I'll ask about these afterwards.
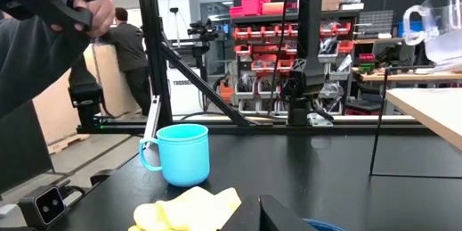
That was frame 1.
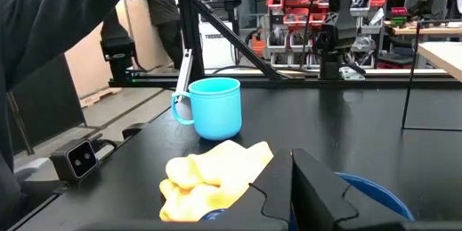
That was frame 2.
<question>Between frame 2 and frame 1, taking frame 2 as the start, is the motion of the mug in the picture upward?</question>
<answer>no</answer>
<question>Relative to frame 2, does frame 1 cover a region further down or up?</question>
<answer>up</answer>
